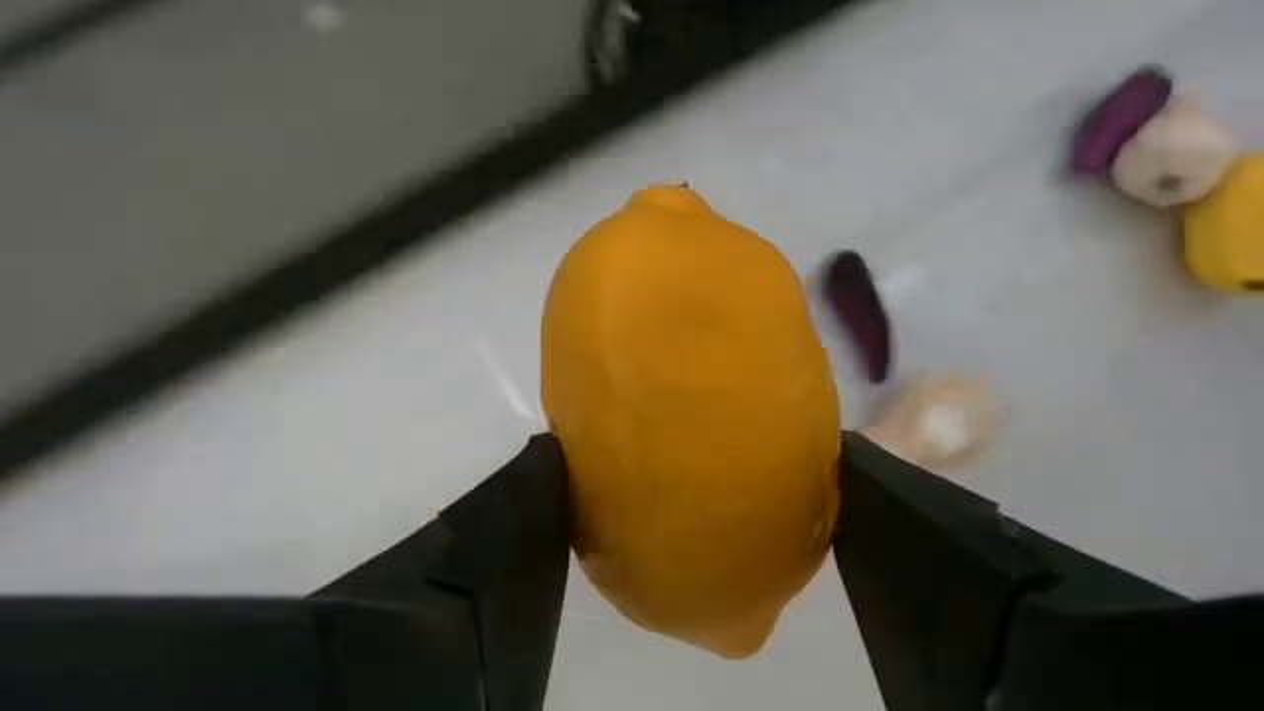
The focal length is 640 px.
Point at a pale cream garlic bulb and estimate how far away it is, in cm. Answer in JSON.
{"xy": [1174, 158], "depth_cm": 28.0}
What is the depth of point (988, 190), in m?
0.302
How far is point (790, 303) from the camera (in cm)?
9.5
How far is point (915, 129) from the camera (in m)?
0.307
